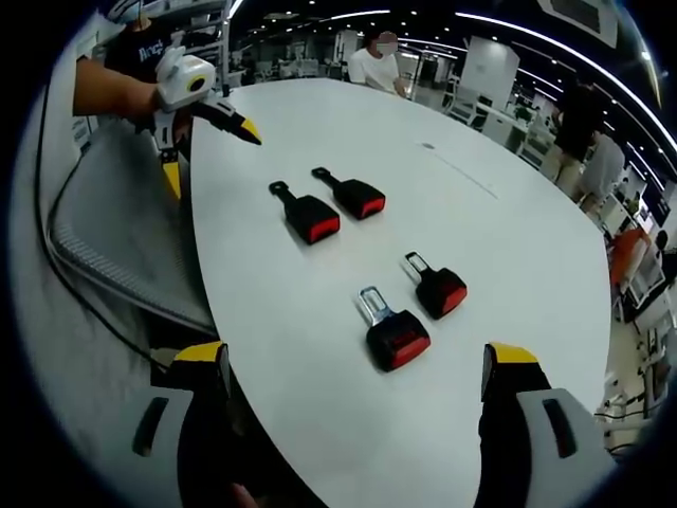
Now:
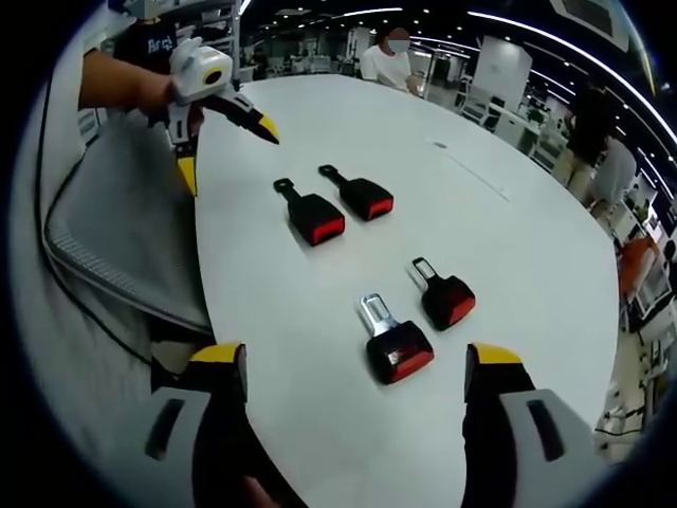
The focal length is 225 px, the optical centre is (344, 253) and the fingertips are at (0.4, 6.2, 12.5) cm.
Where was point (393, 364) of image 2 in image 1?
[393, 351]
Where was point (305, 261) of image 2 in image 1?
[302, 259]
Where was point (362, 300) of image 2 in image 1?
[359, 293]
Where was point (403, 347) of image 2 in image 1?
[401, 335]
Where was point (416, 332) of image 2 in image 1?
[412, 321]
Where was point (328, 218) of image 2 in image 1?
[323, 217]
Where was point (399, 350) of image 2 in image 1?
[397, 338]
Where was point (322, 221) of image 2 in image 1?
[317, 221]
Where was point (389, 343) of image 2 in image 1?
[387, 332]
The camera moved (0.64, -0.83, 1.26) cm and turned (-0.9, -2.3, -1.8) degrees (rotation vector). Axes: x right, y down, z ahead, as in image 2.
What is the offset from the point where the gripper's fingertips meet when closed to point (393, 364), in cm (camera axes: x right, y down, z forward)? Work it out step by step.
Match in image 1: (393, 351)
Lens distortion: too large to triangulate
Depth ≈ 17.3 cm
Right of the camera ≈ 4.3 cm
Down from the camera ≈ 9.6 cm
From the fingertips = (right, down, depth) - fingertips = (4.3, 9.6, 17.3) - (0.4, 6.2, 12.5) = (3.9, 3.4, 4.8) cm
Between the fingers? no
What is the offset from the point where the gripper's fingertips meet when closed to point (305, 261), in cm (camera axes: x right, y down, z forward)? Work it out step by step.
Match in image 1: (302, 259)
Lens distortion: small
Corrected for the turn = (302, 259) rotated by (0.9, 2.3, 1.8) degrees = (311, 254)
Parallax in y = 254 - 261 = -7 px, too small to triangulate
Depth ≈ 26.6 cm
Right of the camera ≈ -4.7 cm
Down from the camera ≈ 1.1 cm
From the fingertips = (right, down, depth) - fingertips = (-4.7, 1.1, 26.6) - (0.4, 6.2, 12.5) = (-5.1, -5.1, 14.1) cm
Between the fingers? no
